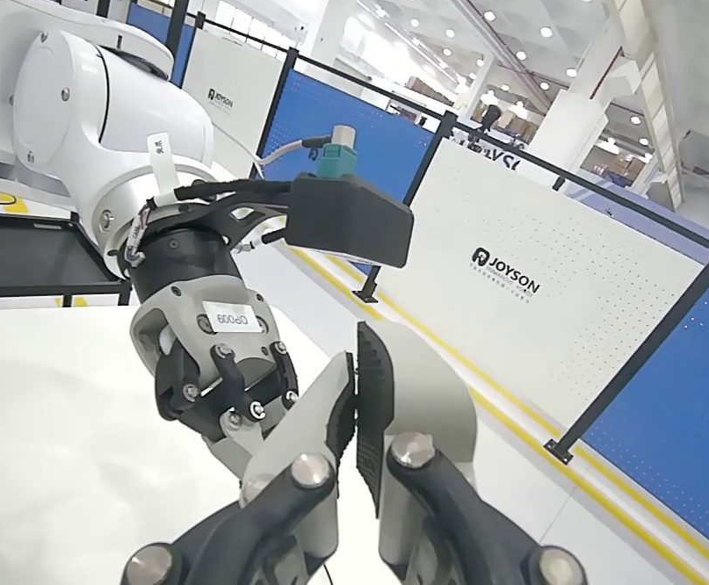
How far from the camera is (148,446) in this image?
0.42 m

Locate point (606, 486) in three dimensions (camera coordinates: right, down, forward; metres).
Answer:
(1.089, 0.846, 1.731)

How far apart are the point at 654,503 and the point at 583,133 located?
15.760 feet

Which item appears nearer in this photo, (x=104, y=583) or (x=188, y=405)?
(x=188, y=405)

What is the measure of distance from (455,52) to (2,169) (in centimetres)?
708.3

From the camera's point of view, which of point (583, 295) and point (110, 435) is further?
point (583, 295)

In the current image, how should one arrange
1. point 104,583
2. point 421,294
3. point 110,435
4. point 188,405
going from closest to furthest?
point 188,405 < point 104,583 < point 110,435 < point 421,294

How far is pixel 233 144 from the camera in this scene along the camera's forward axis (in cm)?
251.5

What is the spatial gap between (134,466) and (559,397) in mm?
1712

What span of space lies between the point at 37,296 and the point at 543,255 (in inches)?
64.24

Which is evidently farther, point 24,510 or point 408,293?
point 408,293

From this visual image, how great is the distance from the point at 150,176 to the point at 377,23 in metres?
6.67

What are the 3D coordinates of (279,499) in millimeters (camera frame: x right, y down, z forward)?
(-14, 37, 75)

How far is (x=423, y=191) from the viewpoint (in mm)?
1984

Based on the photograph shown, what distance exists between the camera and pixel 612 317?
5.191 feet

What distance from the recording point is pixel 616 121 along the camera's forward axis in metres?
6.20

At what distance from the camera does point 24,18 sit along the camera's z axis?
22.8 centimetres

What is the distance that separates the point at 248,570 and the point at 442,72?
7.17 m

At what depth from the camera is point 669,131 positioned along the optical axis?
6.00 metres

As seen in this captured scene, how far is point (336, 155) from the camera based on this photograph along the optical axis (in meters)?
0.18

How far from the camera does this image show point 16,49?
0.23 metres

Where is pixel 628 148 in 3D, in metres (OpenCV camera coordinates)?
(4.107, -2.165, 6.289)

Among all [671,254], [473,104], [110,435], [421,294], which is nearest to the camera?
[110,435]
